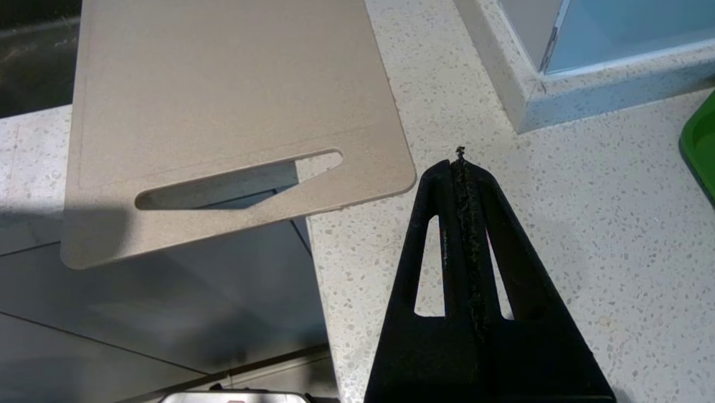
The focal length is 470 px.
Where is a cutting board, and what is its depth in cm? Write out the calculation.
Pixel: (239, 76)
Opposite edges: (72, 104), (373, 33)
Apparent size = √((373 - 72)² + (104 - 33)²) = 309 px
Actual size ≈ 25.1 cm
Depth = focal length × actual size / apparent size = 470 × 25.1 / 309 = 38.2 cm
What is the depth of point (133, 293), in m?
0.507
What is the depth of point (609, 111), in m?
0.361
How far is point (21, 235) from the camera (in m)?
0.341
